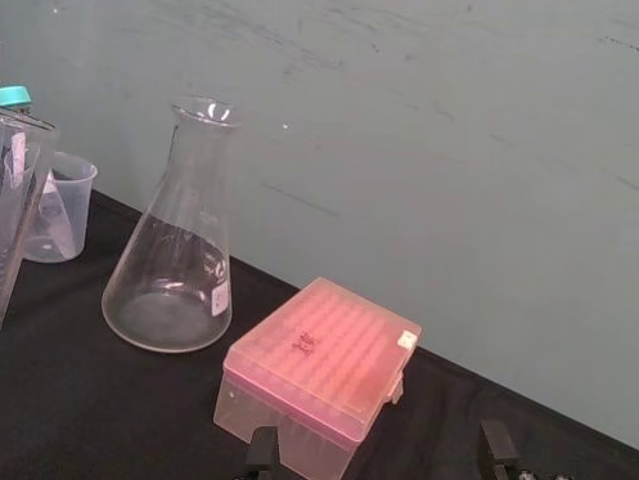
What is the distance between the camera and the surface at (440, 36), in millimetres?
About 599 millimetres from the camera.
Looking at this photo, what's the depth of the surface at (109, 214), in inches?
It's 18.8 inches away.
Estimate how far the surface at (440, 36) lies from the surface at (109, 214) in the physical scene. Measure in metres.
My estimate is 0.417 metres.
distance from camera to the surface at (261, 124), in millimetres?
Its depth is about 723 millimetres.
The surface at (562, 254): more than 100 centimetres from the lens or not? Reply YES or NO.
NO
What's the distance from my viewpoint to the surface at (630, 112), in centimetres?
It's roughly 54.2 centimetres from the lens.
